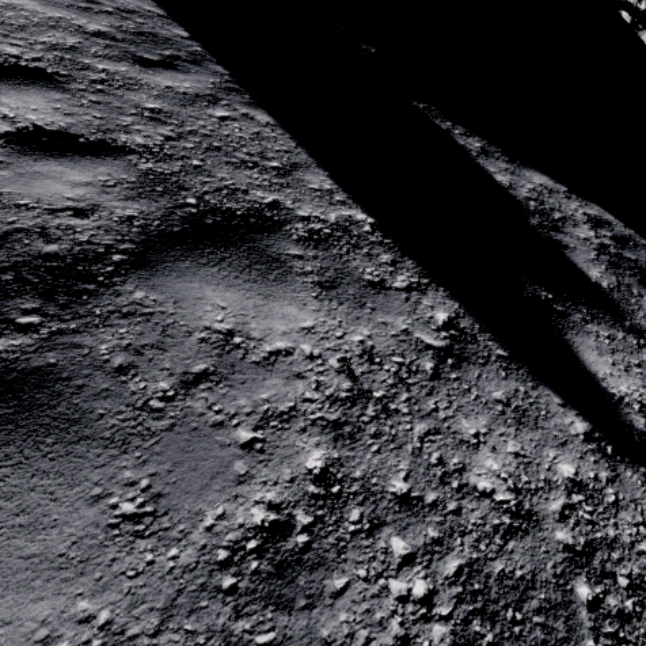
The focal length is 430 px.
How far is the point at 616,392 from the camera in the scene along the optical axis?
8.36 ft

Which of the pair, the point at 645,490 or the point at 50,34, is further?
the point at 50,34

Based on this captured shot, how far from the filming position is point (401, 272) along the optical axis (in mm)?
2856

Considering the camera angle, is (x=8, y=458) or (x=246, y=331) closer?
(x=8, y=458)

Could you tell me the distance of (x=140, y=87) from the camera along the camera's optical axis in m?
3.76

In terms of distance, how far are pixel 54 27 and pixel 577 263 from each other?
5.27 m

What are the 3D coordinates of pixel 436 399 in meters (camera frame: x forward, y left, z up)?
(2.10, -0.56, -0.38)

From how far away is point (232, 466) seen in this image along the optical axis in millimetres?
1600

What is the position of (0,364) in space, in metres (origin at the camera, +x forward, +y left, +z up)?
(1.66, 1.14, -0.15)

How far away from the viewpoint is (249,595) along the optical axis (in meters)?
1.33

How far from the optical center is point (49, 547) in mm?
1297

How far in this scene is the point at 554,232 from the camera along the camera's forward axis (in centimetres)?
421

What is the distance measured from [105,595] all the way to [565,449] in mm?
1993

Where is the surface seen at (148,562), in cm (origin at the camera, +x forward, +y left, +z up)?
(133, 50, -70)

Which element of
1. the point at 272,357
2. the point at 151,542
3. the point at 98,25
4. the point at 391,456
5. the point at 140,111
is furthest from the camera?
the point at 98,25

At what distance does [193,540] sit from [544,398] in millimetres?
1900

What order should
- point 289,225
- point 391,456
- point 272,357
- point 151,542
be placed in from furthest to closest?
point 289,225
point 272,357
point 391,456
point 151,542

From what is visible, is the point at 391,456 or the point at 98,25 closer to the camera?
the point at 391,456

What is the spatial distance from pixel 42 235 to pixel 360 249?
69.1 inches

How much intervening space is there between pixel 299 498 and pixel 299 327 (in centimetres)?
88

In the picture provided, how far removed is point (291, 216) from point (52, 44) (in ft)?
9.24

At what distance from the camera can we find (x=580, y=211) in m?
4.98

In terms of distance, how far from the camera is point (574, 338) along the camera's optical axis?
287 centimetres
